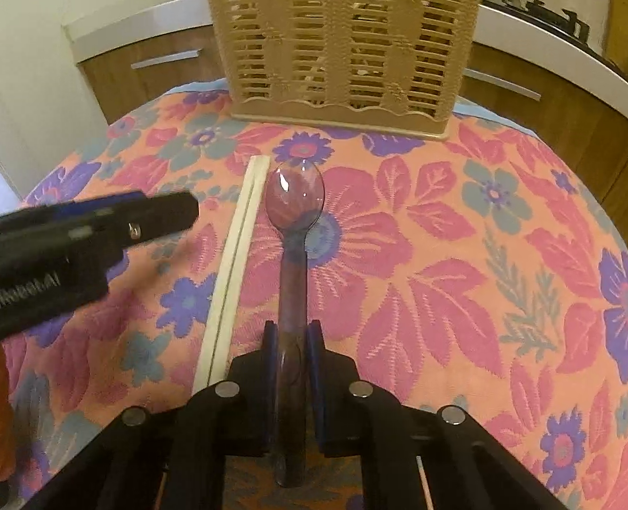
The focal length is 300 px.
Measured in 3D, the distance from the spot at pixel 318,360 to the spot at pixel 426,227 is 0.106 metres.
From where the picture was taken, the spot at pixel 173,216 is about 0.117 metres away.
Looking at the spot at pixel 436,384 and the spot at pixel 340,229, what sits nearer the lens is the spot at pixel 436,384.
